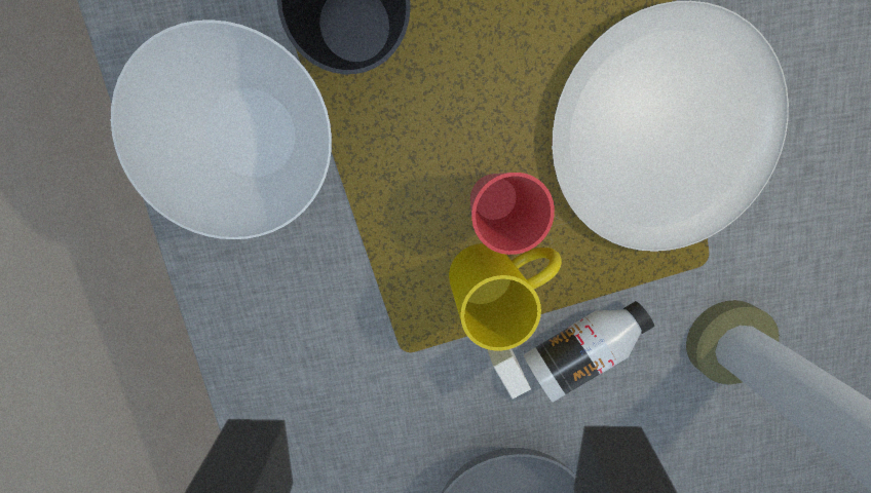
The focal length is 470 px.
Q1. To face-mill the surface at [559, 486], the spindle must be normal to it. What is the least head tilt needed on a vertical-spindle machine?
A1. 38°

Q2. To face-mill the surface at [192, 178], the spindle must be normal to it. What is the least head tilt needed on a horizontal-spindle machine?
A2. 36°

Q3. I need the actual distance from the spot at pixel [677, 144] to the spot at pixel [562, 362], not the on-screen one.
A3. 234 mm

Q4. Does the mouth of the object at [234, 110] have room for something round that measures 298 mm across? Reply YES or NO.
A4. NO

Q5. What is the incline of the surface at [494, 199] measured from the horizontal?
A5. 0°

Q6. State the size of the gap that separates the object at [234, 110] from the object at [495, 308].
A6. 139 mm

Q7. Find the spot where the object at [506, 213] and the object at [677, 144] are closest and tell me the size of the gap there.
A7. 32 mm

